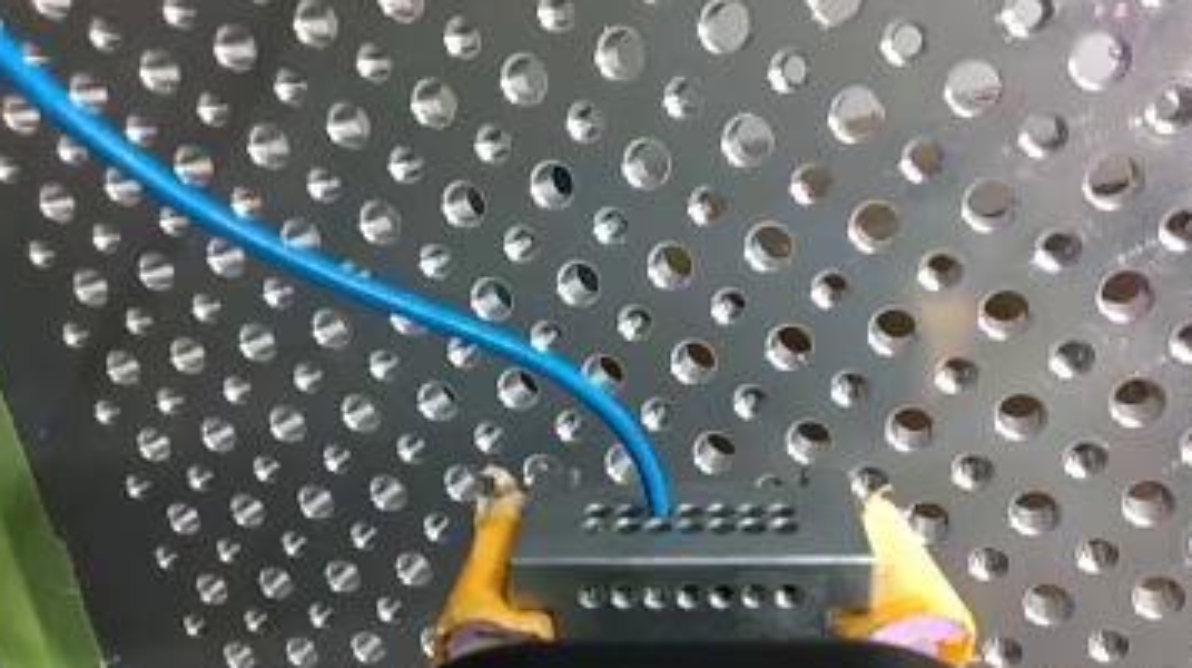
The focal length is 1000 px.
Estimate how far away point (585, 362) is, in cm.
20.9
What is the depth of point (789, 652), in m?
0.08
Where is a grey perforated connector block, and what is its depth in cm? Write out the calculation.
Pixel: (742, 569)
Opposite edges: (511, 569), (868, 554)
Span in the image = sqrt((868 - 511)^2 + (569 - 554)^2) = 357 px
Real span: about 4.0 cm
Distance = focal length * real span / span in the image = 1000 * 4.0 / 357 = 11.2 cm
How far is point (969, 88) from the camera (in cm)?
17.3
